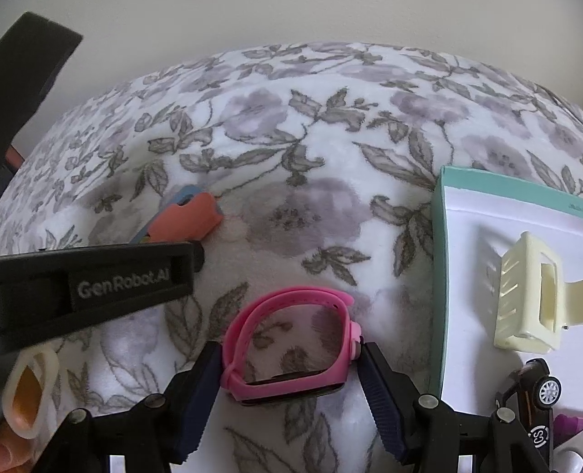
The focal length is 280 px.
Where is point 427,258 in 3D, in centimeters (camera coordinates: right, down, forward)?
(7.3, 1.0, 13.9)

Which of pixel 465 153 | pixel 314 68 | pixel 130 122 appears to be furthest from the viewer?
pixel 130 122

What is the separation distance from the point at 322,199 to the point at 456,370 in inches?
4.82

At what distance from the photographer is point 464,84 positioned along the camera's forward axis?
220 millimetres

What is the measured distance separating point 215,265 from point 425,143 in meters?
0.168

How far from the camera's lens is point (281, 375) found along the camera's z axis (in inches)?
4.81

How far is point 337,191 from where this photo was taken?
0.173 metres

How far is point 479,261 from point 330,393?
105mm

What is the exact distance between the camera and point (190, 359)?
13.5cm

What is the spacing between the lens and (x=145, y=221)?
198 mm

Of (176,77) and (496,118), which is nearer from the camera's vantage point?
(496,118)

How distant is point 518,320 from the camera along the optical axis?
86 millimetres

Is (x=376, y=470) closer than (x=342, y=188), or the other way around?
(x=376, y=470)

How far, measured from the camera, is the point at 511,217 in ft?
0.444

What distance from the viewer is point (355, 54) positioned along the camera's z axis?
27.6cm

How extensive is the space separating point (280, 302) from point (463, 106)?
235 millimetres

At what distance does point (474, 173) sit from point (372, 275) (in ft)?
0.269

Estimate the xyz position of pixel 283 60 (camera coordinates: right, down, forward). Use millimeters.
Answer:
(-9, -220, 298)

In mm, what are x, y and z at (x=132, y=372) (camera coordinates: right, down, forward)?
(-98, 80, 136)

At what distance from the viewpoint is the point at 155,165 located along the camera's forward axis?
0.229 metres

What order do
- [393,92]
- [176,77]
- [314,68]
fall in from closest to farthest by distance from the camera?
[393,92], [314,68], [176,77]

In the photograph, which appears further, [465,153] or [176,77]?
[176,77]

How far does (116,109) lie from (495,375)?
1.811 feet
